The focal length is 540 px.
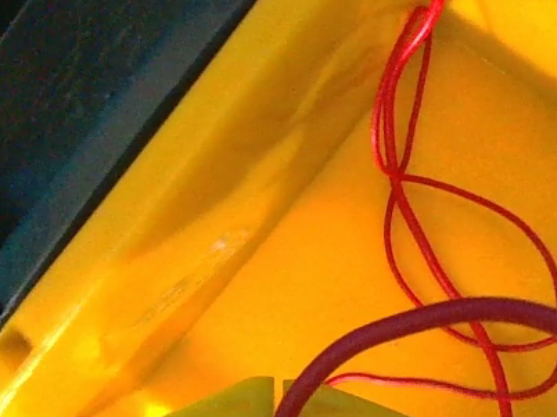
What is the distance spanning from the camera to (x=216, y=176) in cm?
10.4

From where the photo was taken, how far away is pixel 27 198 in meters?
0.187

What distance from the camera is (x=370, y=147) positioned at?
0.158 meters

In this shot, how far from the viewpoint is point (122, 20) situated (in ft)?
0.597

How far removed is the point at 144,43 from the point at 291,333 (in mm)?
105

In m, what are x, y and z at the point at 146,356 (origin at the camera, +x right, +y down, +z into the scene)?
(-0.036, 0.040, 0.148)

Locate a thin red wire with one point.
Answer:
(452, 189)

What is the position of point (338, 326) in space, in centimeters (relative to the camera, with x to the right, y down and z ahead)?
(1.7, 3.4, 15.8)

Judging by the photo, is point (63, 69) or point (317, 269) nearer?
point (317, 269)

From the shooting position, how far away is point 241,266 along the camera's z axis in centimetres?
16.4

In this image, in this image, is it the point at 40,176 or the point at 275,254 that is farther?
the point at 40,176

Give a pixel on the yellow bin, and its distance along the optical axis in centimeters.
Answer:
(207, 268), 13.8 centimeters

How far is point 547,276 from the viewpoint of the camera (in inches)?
5.76

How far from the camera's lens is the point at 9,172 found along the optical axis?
0.621 ft

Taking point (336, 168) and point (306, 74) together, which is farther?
point (336, 168)

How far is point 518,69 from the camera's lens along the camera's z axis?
145 mm

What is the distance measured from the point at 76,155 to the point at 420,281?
3.93 inches

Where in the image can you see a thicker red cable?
[498, 319]

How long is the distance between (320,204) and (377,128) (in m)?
0.027

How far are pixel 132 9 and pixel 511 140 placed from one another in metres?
0.128
